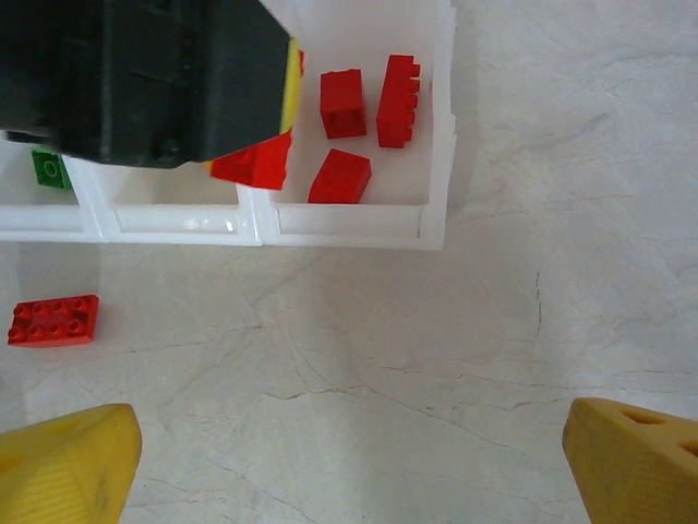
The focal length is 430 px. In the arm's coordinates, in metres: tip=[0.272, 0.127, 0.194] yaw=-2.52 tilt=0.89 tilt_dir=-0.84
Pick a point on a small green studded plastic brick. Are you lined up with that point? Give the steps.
Small green studded plastic brick: at (49, 166)
Spot straight below the gripper: (393, 445)
Error right in the image: about -0.277 m
Error up in the image: about 0.221 m
Image right, in the arm's axes = (cos(yaw), sin(yaw)) = (cos(-2.52), sin(-2.52)) = (-0.813, -0.582)
Image up, in the arm's axes = (-sin(yaw), cos(yaw)) = (0.582, -0.813)
Move = error right * image right + error up * image up = -0.277 * (-0.813, -0.582) + 0.221 * (0.582, -0.813) = (0.354, -0.018) m
New position = tip + move = (0.272, 0.127) + (0.354, -0.018) = (0.626, 0.109) m
Distance to move = sqrt(0.354^2 + (-0.018)^2) = 0.354 m
Lined up (within 0.02 m)? 0.354 >= 0.02, so no
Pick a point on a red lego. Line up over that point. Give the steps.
Red lego: at (55, 322)
Spot straight below the gripper: (393, 445)
Error right in the image: about -0.234 m
Error up in the image: about 0.083 m
Image right, in the arm's axes = (cos(yaw), sin(yaw)) = (cos(-2.52), sin(-2.52)) = (-0.813, -0.582)
Image up, in the arm's axes = (-sin(yaw), cos(yaw)) = (0.582, -0.813)
Move = error right * image right + error up * image up = -0.234 * (-0.813, -0.582) + 0.083 * (0.582, -0.813) = (0.239, 0.069) m
New position = tip + move = (0.272, 0.127) + (0.239, 0.069) = (0.511, 0.196) m
Distance to move = sqrt(0.239^2 + 0.069^2) = 0.249 m
Lined up before the move (within 0.02 m)? 0.249 >= 0.02, so no
